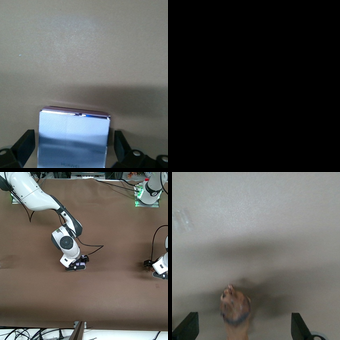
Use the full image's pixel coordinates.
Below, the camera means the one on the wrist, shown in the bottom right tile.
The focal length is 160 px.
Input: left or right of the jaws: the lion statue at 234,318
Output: left
